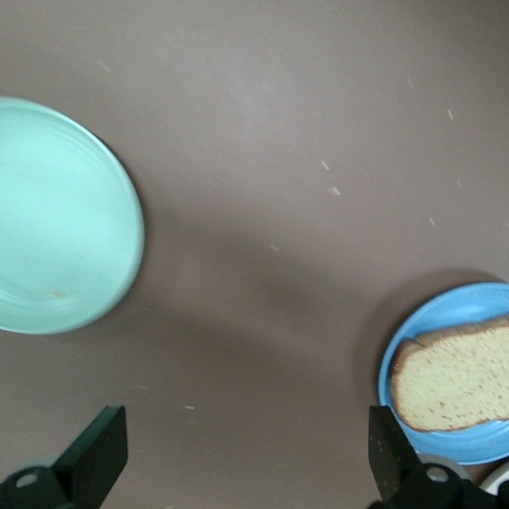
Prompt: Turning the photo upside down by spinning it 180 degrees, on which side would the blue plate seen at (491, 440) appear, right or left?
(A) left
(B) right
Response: (A)

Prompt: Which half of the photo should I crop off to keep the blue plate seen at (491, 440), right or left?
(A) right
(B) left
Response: (B)

